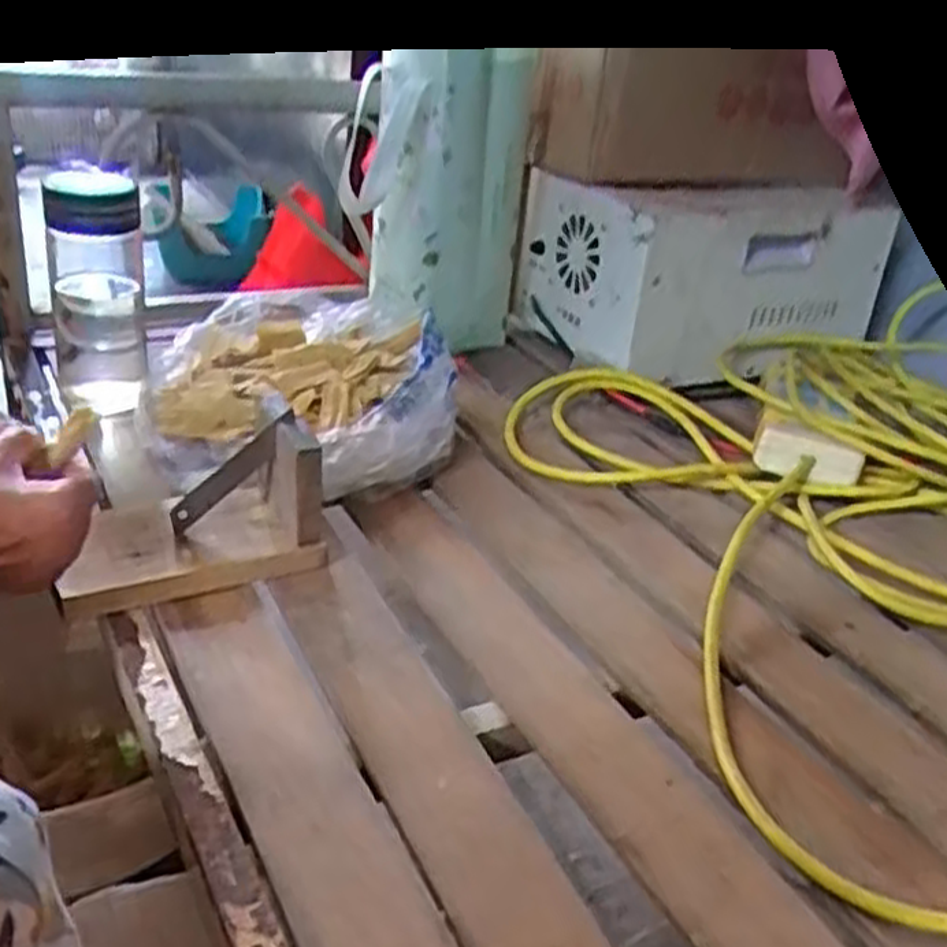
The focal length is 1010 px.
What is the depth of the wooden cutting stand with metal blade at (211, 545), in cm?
61.0
